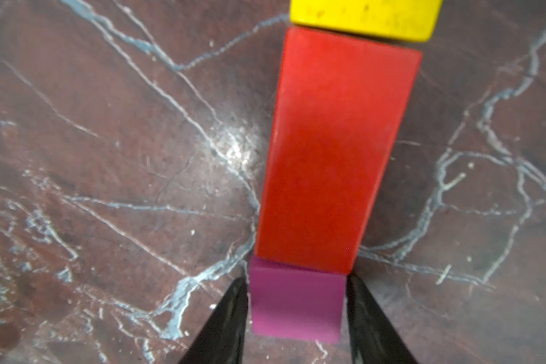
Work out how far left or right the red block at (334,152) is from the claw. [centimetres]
Close to 0.9 cm right.
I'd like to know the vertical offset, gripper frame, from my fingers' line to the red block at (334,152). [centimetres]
Offset is 6.0 cm up.
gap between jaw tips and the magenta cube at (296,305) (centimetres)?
It measures 1.5 cm.
